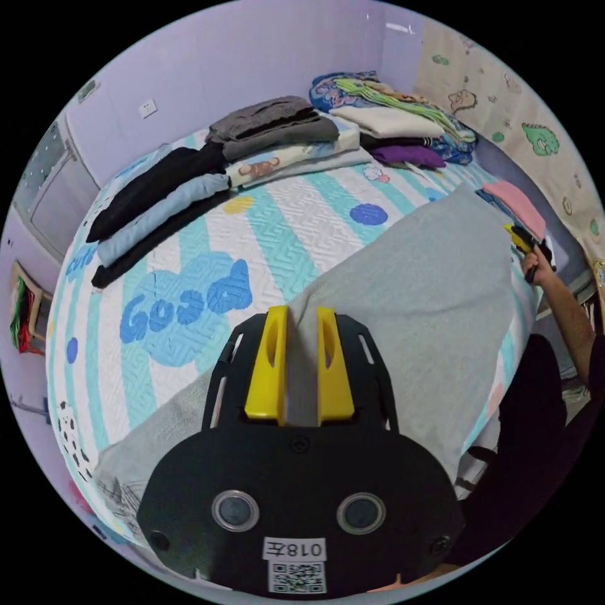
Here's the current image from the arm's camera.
I want to know how far the surface at [442, 195] is from the camera. Report lengths in cm. Tell me briefly. -> Looks like 40.3 cm.
Kindly provide the distance between the surface at [442, 195] and the surface at [207, 295]. Report lengths in cm. Tell me briefly. -> Approximately 71.9 cm.
The surface at [338, 215] to the surface at [307, 268], how far? Report lengths in cm. Tell me briefly. -> They're about 15.7 cm apart.
From the camera's point of view, is the surface at [338, 215] or the surface at [207, 295] farther away? Tell me briefly. -> The surface at [338, 215] sits farther back.
Need depth of the surface at [163, 227] from the camera. Report lengths in cm. Tell me briefly. -> Around 29.9 cm.
the surface at [176, 234] further than 20 cm from cam -> Yes
What depth would a depth sensor at the camera report for the surface at [176, 276]? Report lengths in cm. Tell me briefly. -> Roughly 28.0 cm from the viewpoint.
